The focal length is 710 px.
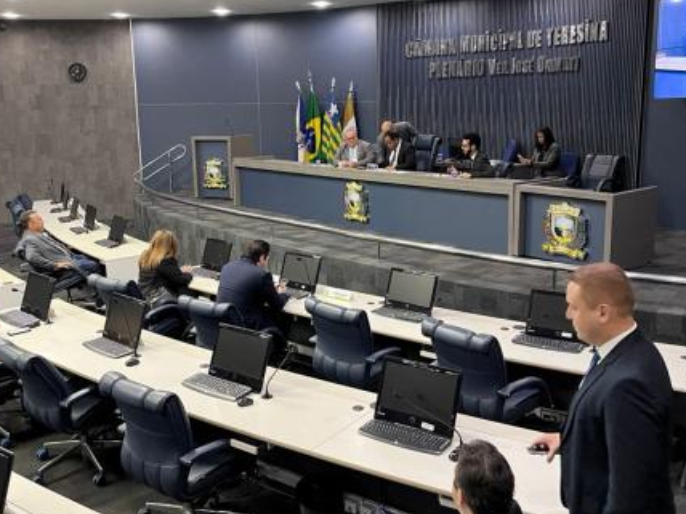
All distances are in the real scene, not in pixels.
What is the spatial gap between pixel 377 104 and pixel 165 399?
10.2 metres

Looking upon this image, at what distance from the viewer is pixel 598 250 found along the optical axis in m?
6.80

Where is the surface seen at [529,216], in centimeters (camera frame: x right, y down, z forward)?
(197, -42, 744)

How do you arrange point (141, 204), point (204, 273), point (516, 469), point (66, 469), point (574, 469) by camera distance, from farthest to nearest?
point (141, 204) > point (204, 273) > point (66, 469) > point (516, 469) > point (574, 469)

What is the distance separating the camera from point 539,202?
731cm

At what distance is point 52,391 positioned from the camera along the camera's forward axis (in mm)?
4392

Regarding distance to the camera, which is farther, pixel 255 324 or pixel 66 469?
pixel 255 324

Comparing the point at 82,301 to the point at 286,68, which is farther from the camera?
the point at 286,68

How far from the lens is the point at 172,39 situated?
14.5 m

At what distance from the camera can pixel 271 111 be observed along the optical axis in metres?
14.2

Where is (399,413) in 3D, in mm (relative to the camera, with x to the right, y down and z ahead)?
(282, 776, 3521)

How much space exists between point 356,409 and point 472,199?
462cm

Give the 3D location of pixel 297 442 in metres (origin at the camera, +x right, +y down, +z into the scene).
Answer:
(-0.22, 0.89, 3.42)

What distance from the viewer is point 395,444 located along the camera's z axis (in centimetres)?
334

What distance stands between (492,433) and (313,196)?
23.0 ft

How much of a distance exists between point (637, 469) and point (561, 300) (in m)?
2.74

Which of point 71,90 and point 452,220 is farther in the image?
point 71,90

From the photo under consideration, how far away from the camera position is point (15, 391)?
5203mm

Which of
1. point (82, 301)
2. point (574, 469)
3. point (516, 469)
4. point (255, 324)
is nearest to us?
point (574, 469)

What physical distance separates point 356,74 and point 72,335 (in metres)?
9.12

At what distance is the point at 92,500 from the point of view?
4366 millimetres

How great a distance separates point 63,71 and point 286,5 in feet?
16.7

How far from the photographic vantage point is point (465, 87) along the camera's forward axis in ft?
38.1
